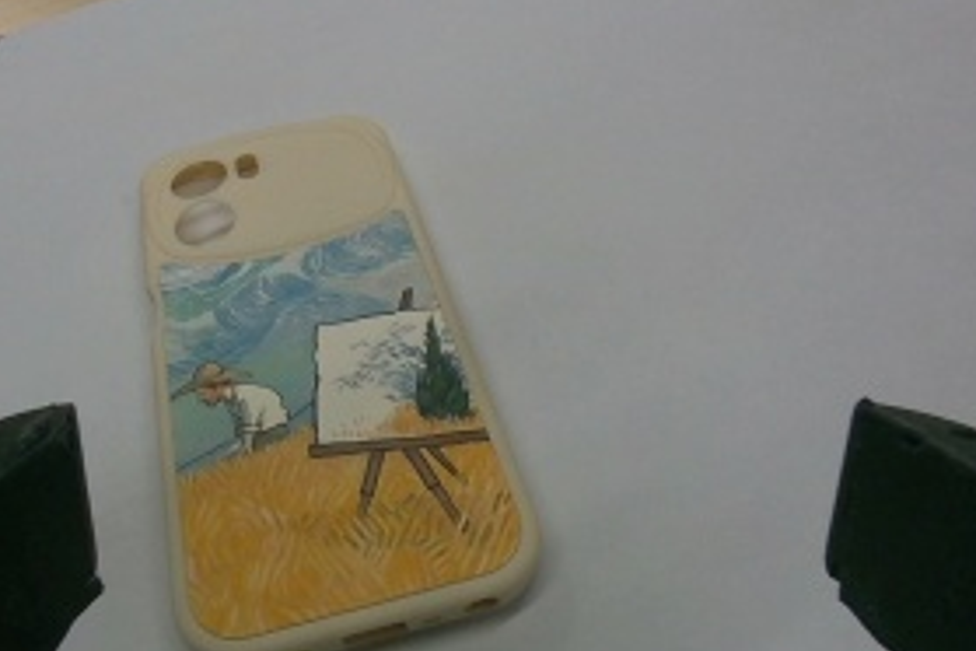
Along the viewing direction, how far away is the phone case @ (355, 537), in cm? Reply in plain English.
In camera coordinates, the phone case @ (355, 537) has a depth of 16.9 cm.
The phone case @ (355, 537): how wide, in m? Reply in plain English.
To grasp the phone case @ (355, 537), the gripper must open about 0.079 m.
